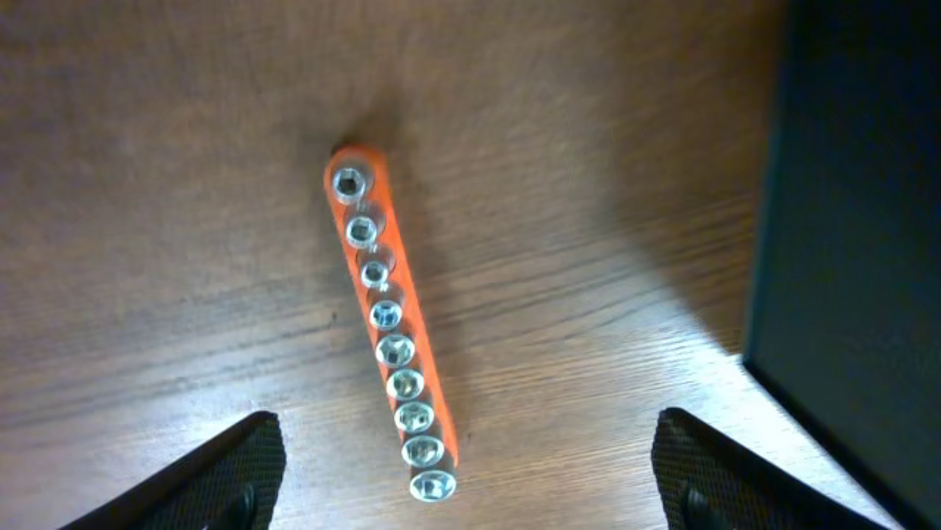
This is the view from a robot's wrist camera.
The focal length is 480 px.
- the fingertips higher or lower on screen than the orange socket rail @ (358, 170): Lower.
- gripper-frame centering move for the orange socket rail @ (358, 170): Left 28 mm; up 40 mm.
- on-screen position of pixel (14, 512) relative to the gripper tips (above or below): Below.
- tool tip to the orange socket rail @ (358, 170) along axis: 50 mm.
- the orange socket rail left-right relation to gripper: Left.
